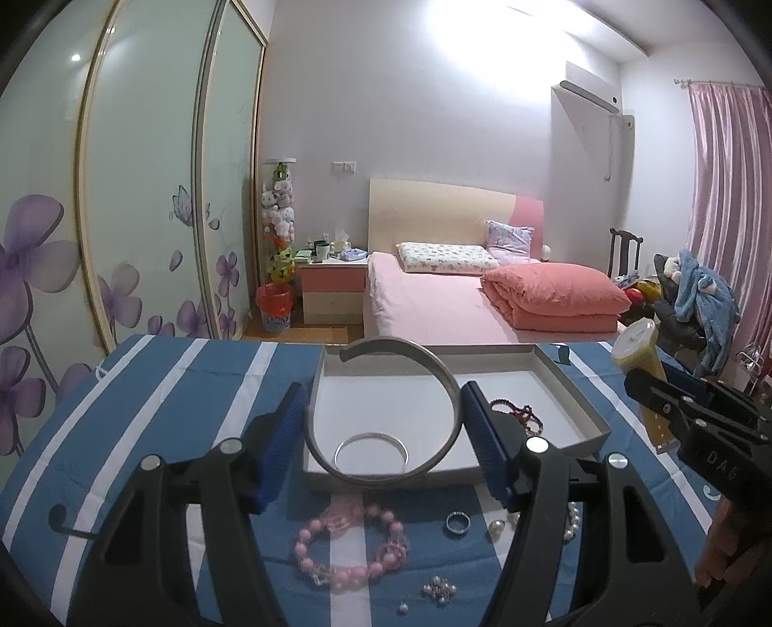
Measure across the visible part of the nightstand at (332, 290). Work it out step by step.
Physical size ≈ 47.0 cm
Endpoints: (332, 259), (333, 324)
Size in pixels = sqrt((333 - 332)^2 + (324 - 259)^2) = 65 px
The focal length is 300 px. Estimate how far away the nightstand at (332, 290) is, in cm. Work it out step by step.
Distance from the camera = focal length * physical size / size in pixels = 300 * 47.0 / 65 = 216.9 cm
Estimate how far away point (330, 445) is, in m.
0.280
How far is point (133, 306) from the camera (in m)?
0.801
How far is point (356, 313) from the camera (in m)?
2.099
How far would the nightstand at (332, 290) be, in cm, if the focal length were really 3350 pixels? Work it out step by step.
Distance from the camera = focal length * physical size / size in pixels = 3350 * 47.0 / 65 = 2422.3 cm
